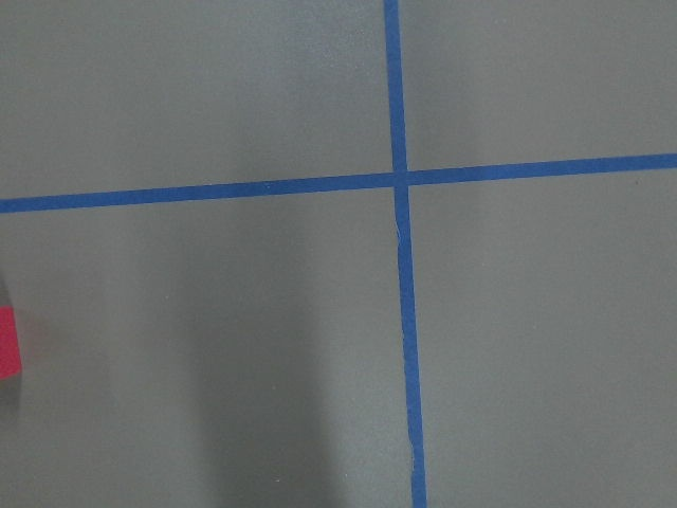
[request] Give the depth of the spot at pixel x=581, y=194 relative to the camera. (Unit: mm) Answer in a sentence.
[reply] The spot at pixel x=581, y=194 has a depth from the camera of 339 mm.
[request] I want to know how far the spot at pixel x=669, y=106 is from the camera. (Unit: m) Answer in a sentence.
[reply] The spot at pixel x=669, y=106 sits 0.336 m from the camera.
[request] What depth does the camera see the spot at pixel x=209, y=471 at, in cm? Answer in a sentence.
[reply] Seen from the camera, the spot at pixel x=209, y=471 lies at a depth of 35.0 cm.
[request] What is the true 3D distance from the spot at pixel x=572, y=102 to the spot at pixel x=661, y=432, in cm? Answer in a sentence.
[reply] Measured point to point, the spot at pixel x=572, y=102 and the spot at pixel x=661, y=432 are 23.8 cm apart.
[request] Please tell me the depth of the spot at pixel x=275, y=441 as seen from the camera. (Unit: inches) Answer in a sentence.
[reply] The estimated depth of the spot at pixel x=275, y=441 from the camera is 13.7 in.
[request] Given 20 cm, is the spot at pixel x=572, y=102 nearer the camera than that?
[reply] no
